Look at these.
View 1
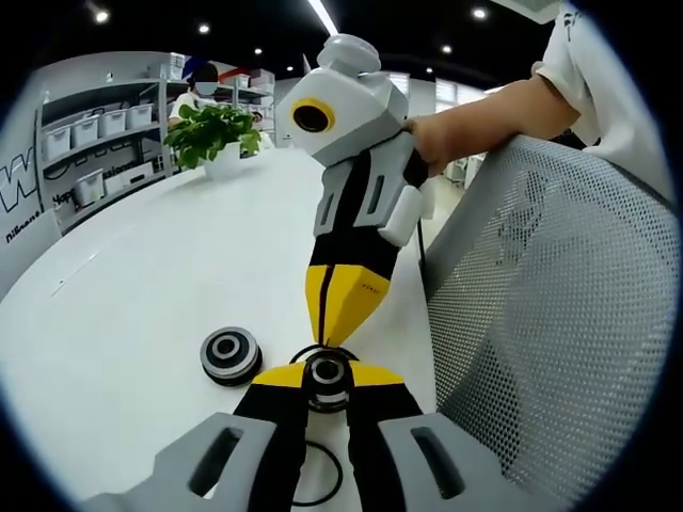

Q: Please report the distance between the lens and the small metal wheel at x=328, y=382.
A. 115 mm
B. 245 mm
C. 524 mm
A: A
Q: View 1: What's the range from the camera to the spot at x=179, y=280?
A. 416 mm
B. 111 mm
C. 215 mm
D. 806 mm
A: C
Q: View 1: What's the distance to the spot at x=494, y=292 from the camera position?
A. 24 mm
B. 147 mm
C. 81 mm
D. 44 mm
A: B
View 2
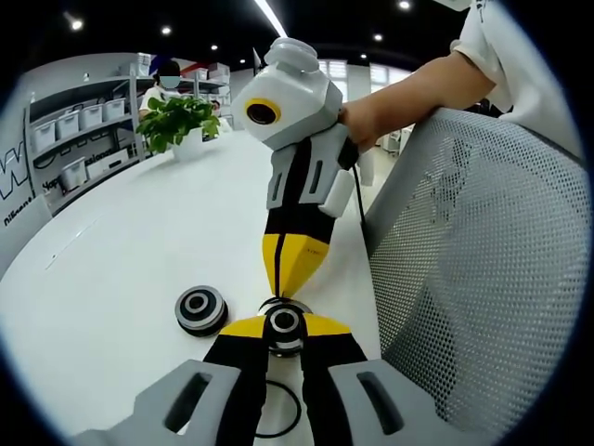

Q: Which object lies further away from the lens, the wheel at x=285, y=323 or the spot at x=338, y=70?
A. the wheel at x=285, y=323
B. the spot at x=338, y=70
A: B
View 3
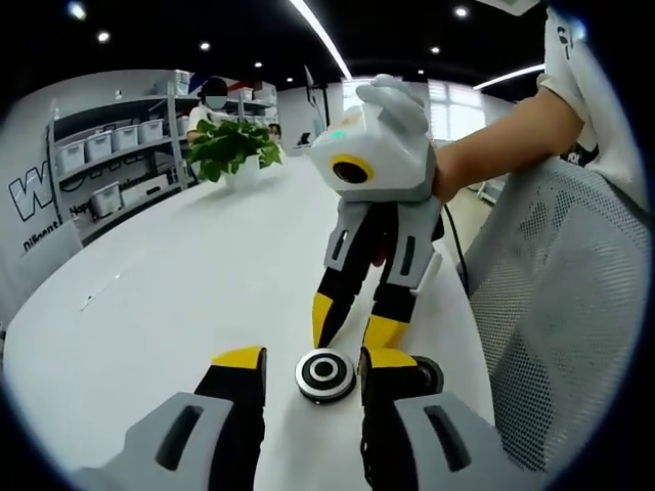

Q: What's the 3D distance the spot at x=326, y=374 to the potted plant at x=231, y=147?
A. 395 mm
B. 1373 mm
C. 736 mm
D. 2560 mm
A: C
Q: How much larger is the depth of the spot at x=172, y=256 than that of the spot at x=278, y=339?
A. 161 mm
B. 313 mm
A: A
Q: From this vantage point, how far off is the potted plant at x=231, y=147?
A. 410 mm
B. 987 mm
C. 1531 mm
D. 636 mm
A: D
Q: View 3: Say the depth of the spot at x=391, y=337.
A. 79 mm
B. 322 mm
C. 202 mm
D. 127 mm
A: D
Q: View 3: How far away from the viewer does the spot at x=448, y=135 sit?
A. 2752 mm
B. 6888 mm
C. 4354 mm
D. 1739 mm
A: C
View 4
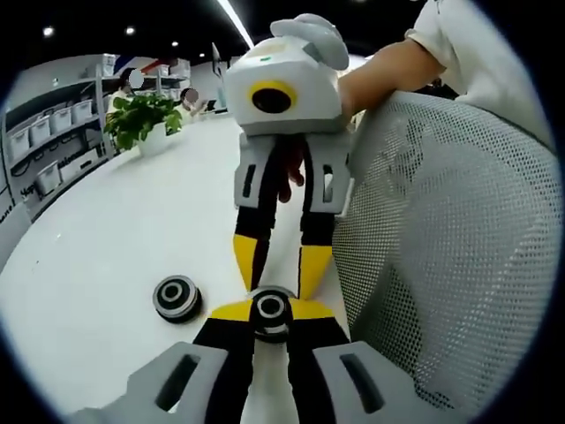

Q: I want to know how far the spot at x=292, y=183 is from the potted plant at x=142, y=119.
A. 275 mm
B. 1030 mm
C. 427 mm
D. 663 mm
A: D
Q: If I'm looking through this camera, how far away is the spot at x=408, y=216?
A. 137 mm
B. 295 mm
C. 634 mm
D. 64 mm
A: A
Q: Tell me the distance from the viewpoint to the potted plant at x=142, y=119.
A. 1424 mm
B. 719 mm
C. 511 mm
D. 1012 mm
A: C
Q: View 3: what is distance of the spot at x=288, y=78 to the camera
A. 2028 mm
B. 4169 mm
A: B
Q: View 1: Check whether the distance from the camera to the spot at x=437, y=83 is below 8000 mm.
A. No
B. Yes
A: B
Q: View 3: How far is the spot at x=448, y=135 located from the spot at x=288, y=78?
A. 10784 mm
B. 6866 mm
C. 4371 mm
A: C
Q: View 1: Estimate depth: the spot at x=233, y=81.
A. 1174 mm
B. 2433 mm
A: B
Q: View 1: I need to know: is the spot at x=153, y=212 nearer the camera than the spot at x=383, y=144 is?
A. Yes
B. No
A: B
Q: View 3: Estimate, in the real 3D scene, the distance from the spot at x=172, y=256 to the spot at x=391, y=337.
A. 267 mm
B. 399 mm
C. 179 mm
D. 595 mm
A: B
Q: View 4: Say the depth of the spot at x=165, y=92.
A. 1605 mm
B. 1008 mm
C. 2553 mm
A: C
